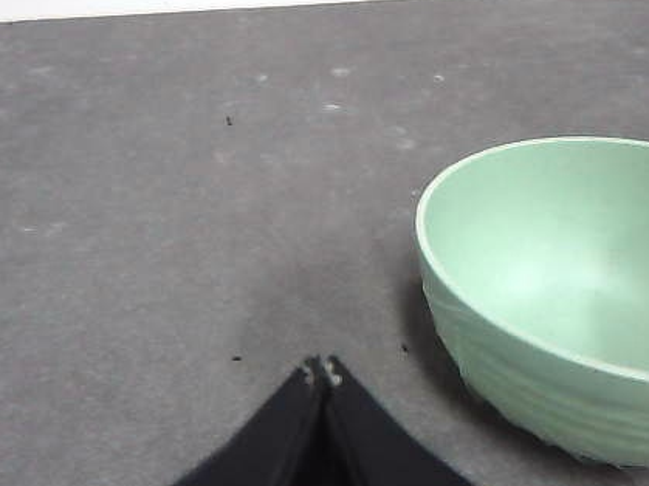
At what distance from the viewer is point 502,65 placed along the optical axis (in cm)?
58.2

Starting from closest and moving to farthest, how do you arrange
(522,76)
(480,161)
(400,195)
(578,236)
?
(480,161)
(578,236)
(400,195)
(522,76)

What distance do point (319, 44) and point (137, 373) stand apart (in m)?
0.421

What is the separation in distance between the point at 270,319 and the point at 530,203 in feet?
0.418

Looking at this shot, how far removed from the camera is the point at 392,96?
0.534m

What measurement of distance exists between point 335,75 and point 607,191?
31.2 cm

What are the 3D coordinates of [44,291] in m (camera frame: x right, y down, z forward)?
(-0.136, 0.024, 0.343)

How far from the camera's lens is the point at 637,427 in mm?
204

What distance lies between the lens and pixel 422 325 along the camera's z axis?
0.319m

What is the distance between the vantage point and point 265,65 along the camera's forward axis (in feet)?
1.949

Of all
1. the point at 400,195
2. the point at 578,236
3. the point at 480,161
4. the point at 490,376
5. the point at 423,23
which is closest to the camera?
the point at 490,376

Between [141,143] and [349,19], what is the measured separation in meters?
0.309

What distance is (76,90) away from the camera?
1.823ft

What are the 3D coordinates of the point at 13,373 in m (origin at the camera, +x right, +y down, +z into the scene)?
(-0.131, 0.055, 0.297)

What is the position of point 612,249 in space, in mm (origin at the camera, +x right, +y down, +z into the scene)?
(126, 3, 310)

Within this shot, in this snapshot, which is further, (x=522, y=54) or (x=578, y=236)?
(x=522, y=54)

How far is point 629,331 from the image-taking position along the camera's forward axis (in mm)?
297

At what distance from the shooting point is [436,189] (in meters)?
0.273

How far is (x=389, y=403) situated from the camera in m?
0.281

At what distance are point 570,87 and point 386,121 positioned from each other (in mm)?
155

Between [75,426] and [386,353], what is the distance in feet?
0.423

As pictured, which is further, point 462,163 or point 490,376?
point 462,163
